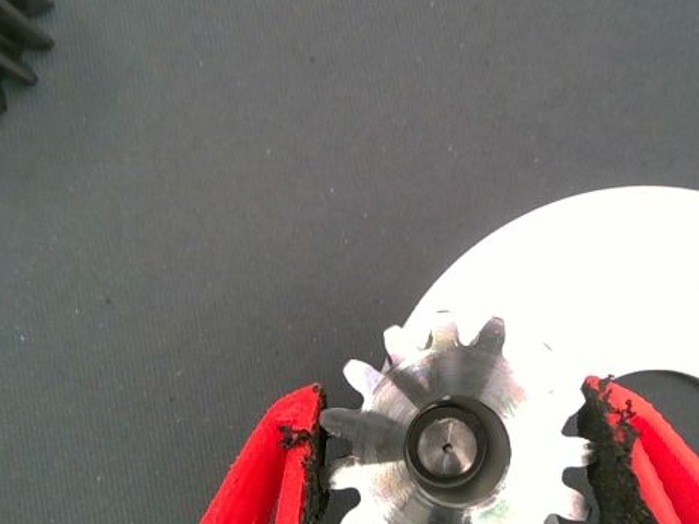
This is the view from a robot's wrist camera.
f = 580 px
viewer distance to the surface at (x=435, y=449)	84 mm.
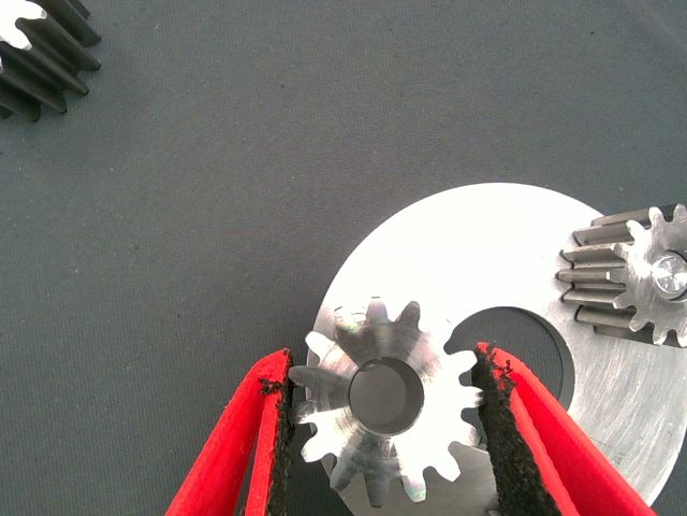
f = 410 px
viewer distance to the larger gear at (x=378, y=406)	83 mm.
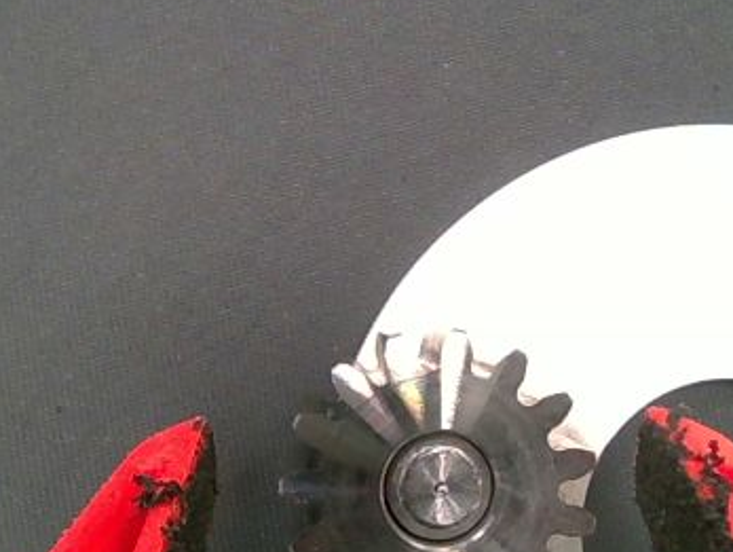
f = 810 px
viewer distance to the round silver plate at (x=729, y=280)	142 mm.
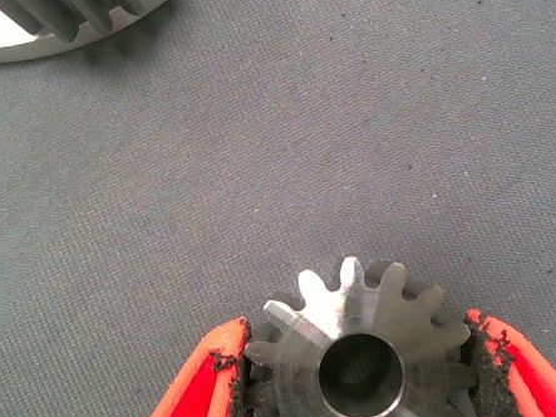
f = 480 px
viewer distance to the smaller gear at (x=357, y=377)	88 mm.
